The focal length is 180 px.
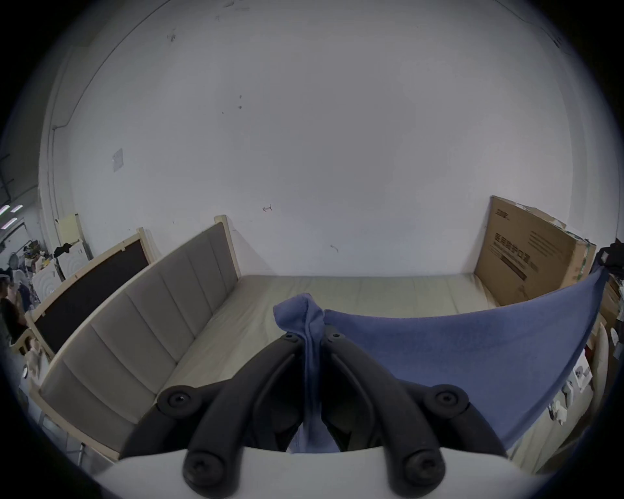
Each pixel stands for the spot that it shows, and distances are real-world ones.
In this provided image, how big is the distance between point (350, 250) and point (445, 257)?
575 mm

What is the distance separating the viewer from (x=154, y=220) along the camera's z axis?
103.7 cm

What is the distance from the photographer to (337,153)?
0.75 m

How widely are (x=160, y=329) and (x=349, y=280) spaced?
895 millimetres

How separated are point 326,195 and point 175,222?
1.01m

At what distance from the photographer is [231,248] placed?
1.01m

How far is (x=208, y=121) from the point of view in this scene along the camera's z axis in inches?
28.50

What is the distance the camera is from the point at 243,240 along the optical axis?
1010 mm

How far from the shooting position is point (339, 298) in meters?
0.85

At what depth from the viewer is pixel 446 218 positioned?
0.80 meters

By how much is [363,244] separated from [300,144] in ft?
1.91

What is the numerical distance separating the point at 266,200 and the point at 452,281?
1.11 metres

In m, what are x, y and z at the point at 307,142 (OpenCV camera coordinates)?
(-0.021, -0.487, 0.746)

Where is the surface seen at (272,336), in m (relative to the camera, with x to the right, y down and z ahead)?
(-0.154, 0.335, 0.660)

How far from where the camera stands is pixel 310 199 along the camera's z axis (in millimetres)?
865

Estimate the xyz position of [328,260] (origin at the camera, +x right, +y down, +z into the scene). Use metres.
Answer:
(0.089, 0.054, 0.994)

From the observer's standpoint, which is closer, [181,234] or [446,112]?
[446,112]

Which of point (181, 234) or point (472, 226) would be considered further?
point (181, 234)

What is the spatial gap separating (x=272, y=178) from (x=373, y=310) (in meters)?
0.77

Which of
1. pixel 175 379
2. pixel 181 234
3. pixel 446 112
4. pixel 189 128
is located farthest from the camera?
pixel 181 234

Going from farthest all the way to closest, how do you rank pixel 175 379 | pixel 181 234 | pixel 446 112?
1. pixel 181 234
2. pixel 446 112
3. pixel 175 379

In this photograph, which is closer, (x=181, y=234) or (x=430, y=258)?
(x=430, y=258)

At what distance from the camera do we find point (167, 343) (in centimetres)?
48.8
